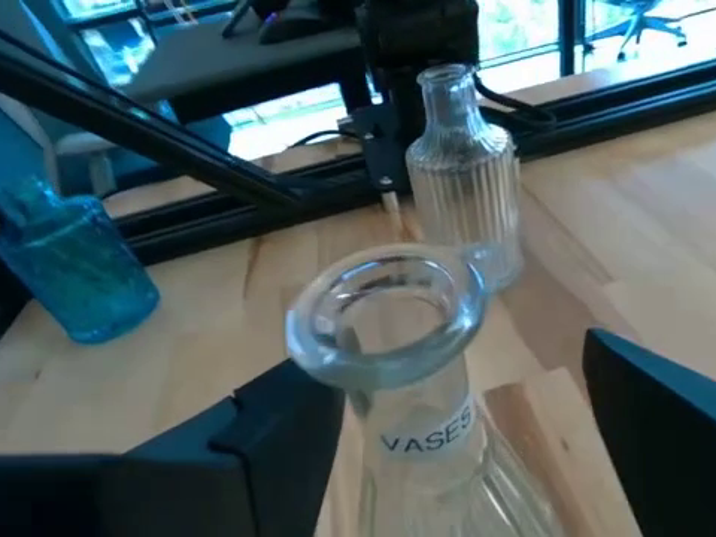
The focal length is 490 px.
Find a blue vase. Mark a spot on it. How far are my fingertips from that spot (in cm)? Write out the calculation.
Where the fingertips would meet: at (469, 352), depth: about 10.9 cm
Blue vase: at (60, 245), depth: about 29.0 cm
Forward = object depth - fingertip depth = 29.0 - 10.9 = 18.1 cm
Right of the fingertips: about -23.0 cm
Down from the fingertips: about -3.3 cm
Straight-line distance = sqrt(forward^2 + right^2 + down^2) = sqrt(18.1^2 + (-23.0)^2 + (-3.3)^2) = 29.5 cm
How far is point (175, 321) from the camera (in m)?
0.33
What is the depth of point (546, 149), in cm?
42.8
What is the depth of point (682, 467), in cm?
7.1
